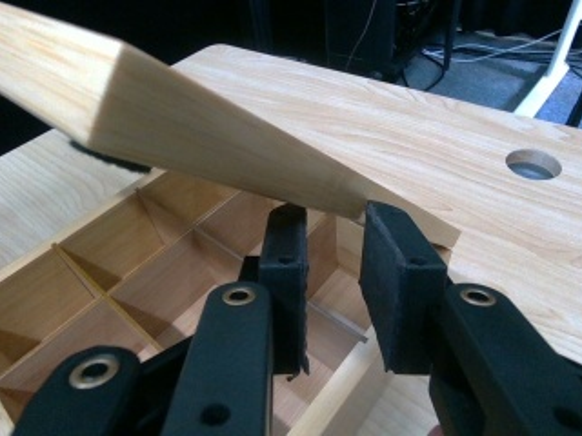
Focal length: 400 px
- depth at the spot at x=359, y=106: 19.7 inches.
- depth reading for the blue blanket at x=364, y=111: Can't see any blue blanket.
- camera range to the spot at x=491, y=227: 13.3 inches.
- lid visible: Yes.
